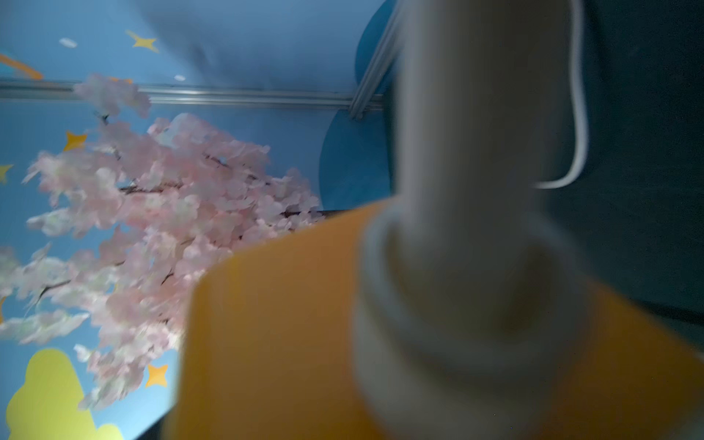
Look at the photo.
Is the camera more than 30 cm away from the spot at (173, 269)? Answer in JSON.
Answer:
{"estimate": true}
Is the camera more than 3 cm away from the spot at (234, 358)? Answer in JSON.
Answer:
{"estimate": true}
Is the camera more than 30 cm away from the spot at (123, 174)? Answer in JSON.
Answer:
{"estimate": true}
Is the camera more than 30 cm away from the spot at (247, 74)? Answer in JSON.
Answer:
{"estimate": true}
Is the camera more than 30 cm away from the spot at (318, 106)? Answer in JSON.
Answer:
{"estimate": true}
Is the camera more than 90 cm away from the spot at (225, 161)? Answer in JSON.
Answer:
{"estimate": false}
